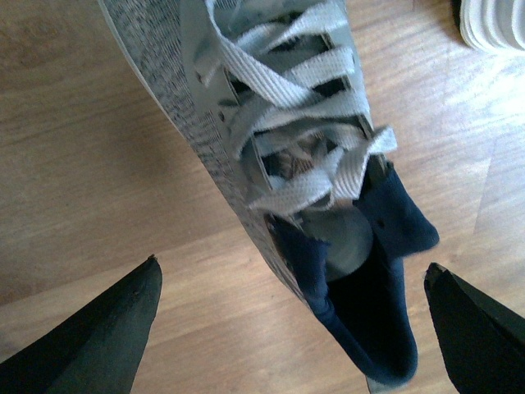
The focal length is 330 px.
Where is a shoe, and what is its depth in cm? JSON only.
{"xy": [256, 80], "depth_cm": 8.8}
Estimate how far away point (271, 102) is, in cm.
9.2
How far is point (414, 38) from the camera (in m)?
0.20
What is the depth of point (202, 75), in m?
0.10
